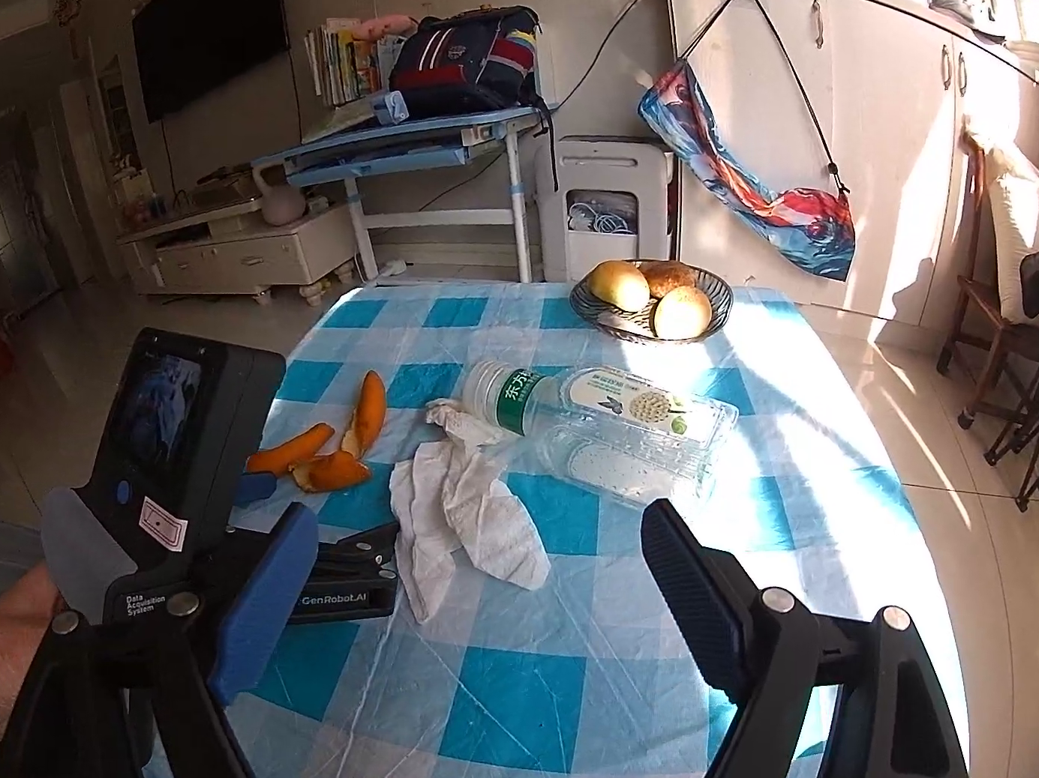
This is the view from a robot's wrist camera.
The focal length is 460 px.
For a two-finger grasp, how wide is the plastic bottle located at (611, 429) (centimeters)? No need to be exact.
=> 6 cm.
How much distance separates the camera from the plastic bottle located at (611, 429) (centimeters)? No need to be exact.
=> 22 cm.
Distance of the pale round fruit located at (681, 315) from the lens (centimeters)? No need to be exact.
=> 35 cm.
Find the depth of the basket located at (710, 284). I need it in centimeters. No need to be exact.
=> 38 cm.
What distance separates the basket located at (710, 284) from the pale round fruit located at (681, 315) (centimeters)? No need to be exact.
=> 7 cm.
